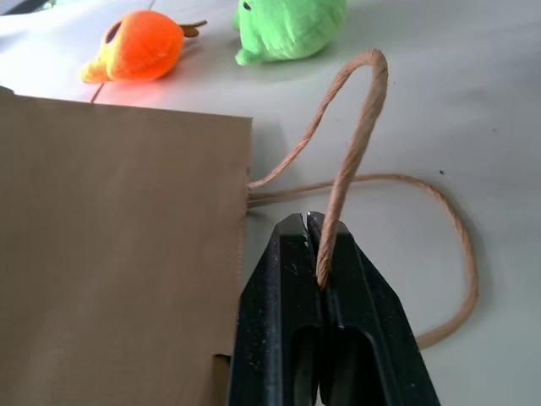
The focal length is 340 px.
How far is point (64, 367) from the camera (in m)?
0.112
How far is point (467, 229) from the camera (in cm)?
13.4
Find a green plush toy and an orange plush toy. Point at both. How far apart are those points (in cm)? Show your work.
Green plush toy: at (281, 30), depth ≈ 22.5 cm
Orange plush toy: at (141, 46), depth ≈ 25.0 cm
Gap in the image plane ≈ 10.5 cm
Depth gap = 25.0 - 22.5 = 2.5 cm
Straight-line distance = √(gap in the image plane² + depth gap²) = √(10.5² + 2.5²) = 10.8 cm
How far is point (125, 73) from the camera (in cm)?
25.6
